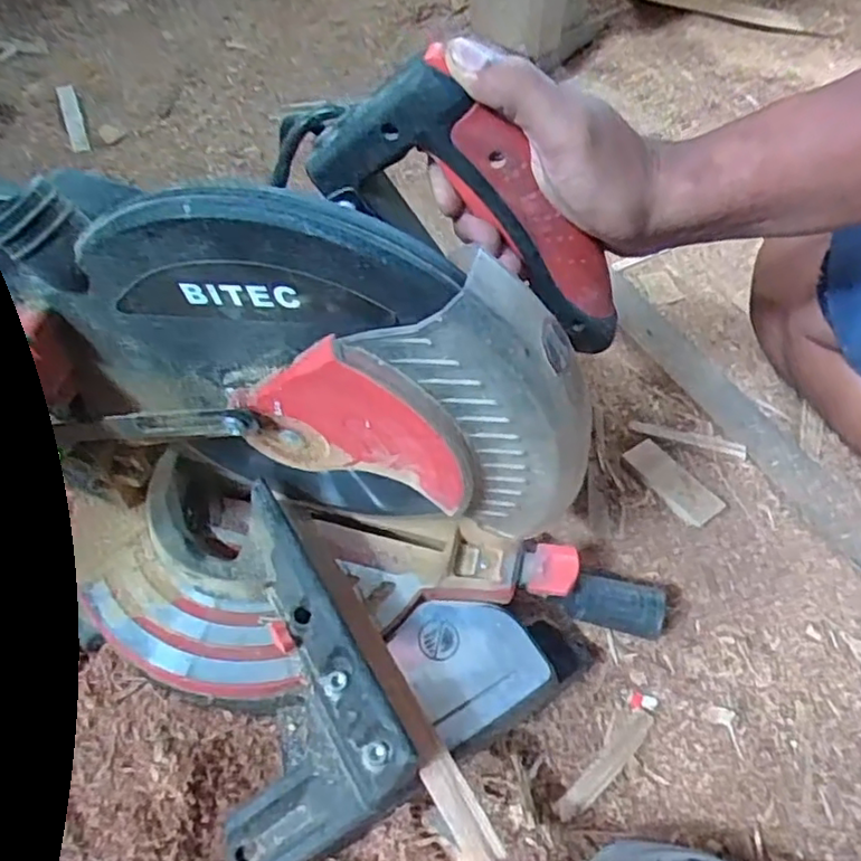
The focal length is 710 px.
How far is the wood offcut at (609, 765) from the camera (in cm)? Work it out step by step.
Edges: (646, 711), (562, 821)
True size ~ 9.7 cm
Size in the image = sqrt((646 - 562)**2 + (821 - 711)**2) = 138 px
Depth = focal length * true size / size in the image = 710 * 9.7 / 138 = 49.9 cm
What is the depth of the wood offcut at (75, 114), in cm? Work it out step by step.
Edges: (64, 85), (82, 152)
True size ~ 8.5 cm
Size in the image = sqrt((82 - 64)**2 + (152 - 85)**2) = 69 px
Depth = focal length * true size / size in the image = 710 * 8.5 / 69 = 87.5 cm
